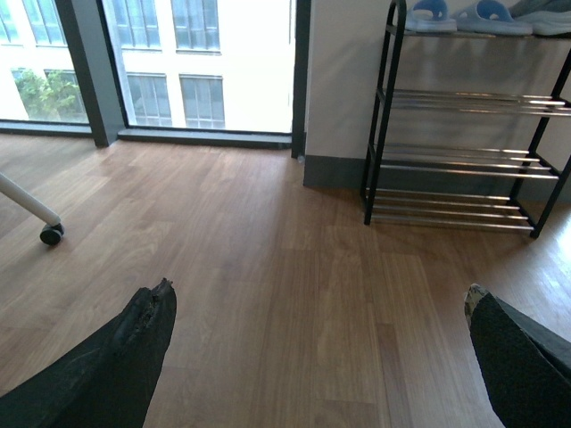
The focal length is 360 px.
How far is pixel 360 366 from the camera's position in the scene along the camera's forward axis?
652 millimetres

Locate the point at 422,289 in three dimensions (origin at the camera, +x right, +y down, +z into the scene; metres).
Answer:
(0.317, 0.161, 0.818)

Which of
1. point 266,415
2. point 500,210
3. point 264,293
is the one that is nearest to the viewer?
point 266,415

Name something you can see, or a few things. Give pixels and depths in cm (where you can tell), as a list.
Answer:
- grey shoe (546,12)
- castor (50,234): 96.4 cm
- pale blue slides (464,16): 83.5 cm

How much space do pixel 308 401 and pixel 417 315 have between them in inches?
12.02

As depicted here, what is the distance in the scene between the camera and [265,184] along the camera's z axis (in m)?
1.26

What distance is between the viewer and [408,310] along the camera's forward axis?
763 millimetres

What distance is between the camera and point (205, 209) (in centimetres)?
111.5

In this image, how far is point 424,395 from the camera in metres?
0.61

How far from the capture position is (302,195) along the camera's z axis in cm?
118.4

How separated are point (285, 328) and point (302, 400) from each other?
0.501ft

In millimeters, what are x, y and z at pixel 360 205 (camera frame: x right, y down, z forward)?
(241, -44, 1130)

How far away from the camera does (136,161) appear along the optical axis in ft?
4.70

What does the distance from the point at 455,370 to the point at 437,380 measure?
43mm

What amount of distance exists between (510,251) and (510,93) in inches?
17.71

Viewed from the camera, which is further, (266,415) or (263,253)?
(263,253)

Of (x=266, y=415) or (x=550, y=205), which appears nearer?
(x=266, y=415)

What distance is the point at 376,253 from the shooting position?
92.7cm
